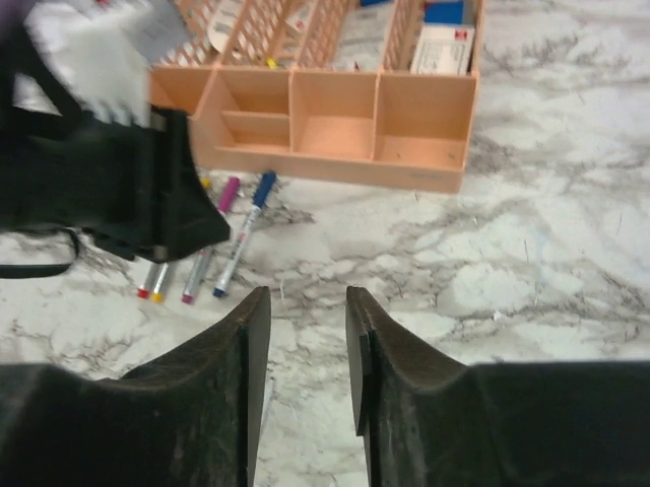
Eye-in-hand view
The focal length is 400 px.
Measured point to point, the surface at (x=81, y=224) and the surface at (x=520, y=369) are 25.2 centimeters apart.
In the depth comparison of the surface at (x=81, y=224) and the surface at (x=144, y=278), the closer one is the surface at (x=81, y=224).
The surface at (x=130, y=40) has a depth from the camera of 21.5 centimeters.
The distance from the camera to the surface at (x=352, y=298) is 12.6 centimeters.
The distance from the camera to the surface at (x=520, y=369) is 3.5 centimeters.
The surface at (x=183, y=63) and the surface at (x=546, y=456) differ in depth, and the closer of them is the surface at (x=546, y=456).
